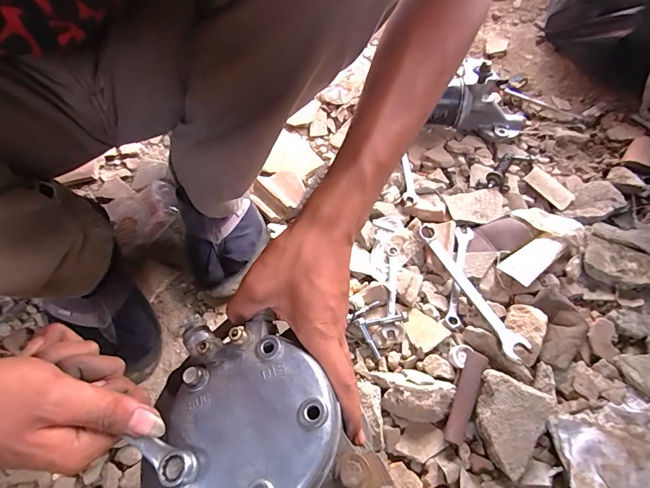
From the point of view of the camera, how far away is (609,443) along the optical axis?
1.288 feet

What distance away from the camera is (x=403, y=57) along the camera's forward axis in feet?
0.904

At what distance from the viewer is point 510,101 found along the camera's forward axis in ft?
2.312

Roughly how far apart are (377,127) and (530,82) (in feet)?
2.095

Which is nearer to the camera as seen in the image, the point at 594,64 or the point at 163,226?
the point at 163,226

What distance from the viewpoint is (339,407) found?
0.260 m

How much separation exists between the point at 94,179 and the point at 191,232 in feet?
0.743

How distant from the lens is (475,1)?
27.3 cm

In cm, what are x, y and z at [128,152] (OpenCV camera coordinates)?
(-32.4, -15.1, 63.4)

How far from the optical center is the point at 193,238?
499 mm

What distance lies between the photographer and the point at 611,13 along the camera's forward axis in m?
0.676

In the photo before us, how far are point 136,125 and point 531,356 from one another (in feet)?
1.756

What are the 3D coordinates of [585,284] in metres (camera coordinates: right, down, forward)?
(0.351, 0.055, 0.501)

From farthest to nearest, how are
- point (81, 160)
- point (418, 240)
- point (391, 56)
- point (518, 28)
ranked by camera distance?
point (518, 28), point (418, 240), point (81, 160), point (391, 56)

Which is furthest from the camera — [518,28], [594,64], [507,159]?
[518,28]

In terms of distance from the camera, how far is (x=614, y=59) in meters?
0.682

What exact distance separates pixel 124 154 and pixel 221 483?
0.560m

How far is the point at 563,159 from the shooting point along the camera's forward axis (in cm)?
63.4

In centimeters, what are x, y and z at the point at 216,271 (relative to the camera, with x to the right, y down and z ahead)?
(-13.7, 3.5, 48.3)

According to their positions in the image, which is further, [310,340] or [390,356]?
[390,356]

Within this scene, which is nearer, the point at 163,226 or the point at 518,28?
the point at 163,226

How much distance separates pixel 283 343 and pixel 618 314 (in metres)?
0.454

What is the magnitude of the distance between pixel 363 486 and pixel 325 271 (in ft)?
0.458
